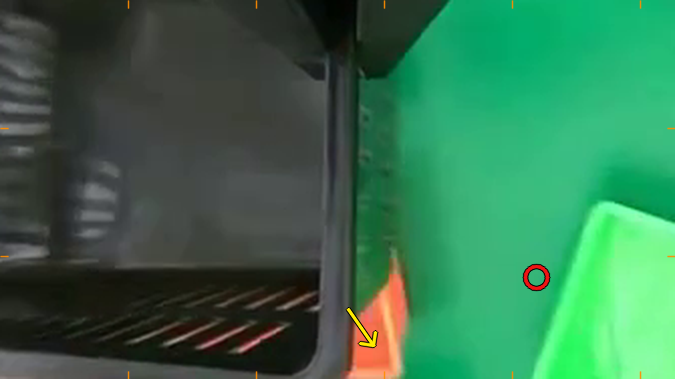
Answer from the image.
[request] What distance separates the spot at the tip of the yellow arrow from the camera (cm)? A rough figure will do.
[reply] 38
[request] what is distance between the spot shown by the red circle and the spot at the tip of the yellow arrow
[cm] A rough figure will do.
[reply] 10
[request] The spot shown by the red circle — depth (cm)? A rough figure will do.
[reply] 38
